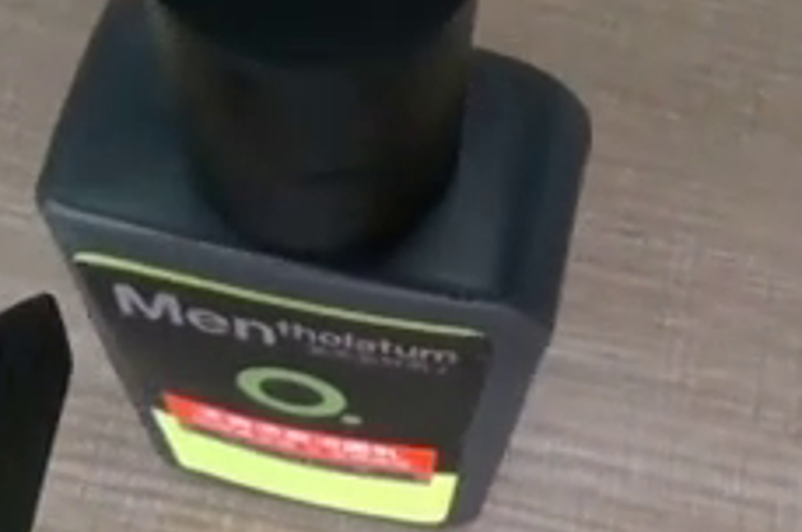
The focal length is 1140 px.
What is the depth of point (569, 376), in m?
0.237
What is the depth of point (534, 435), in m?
0.232
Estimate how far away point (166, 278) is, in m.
0.145
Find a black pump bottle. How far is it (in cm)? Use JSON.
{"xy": [309, 183], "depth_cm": 12.5}
